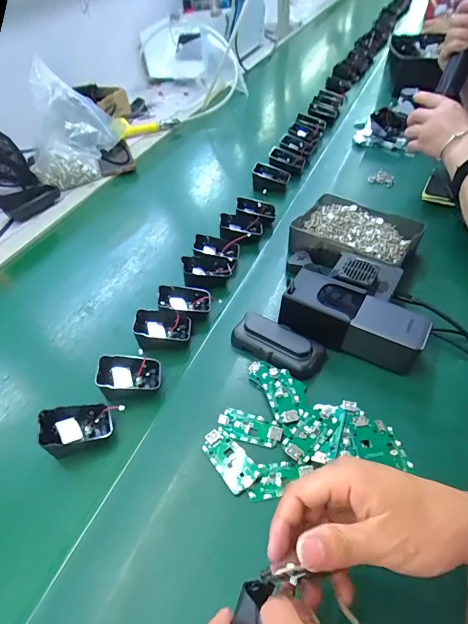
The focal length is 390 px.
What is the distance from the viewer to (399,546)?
223mm

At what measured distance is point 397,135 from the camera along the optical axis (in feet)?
2.728

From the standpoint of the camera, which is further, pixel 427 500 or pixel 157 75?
pixel 157 75

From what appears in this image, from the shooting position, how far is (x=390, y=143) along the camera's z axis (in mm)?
852

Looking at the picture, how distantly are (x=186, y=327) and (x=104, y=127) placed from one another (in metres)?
0.511

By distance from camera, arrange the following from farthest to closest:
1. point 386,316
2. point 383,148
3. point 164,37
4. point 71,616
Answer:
1. point 164,37
2. point 383,148
3. point 386,316
4. point 71,616

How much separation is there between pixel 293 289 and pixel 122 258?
12.38 inches

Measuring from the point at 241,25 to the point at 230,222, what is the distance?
1379 mm

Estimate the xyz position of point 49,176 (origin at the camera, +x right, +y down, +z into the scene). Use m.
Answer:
(-0.391, -0.285, 0.815)

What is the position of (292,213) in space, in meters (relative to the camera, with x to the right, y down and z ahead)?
(0.097, -0.162, 0.658)

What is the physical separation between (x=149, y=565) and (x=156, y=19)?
1559 mm

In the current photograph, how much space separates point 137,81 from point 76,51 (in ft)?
0.668

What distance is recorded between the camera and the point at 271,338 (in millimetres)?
443

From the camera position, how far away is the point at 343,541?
22.5cm

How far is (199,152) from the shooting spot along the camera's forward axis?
3.616ft

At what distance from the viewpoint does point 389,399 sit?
415mm

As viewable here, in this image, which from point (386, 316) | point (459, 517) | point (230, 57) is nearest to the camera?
point (459, 517)

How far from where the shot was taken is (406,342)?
1.335 ft

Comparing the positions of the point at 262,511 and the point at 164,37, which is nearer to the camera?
the point at 262,511

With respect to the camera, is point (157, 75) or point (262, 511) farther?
point (157, 75)

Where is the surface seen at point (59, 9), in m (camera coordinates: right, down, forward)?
(-0.524, -0.902, 1.180)

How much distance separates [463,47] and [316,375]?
2.022ft

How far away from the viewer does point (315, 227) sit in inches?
23.22
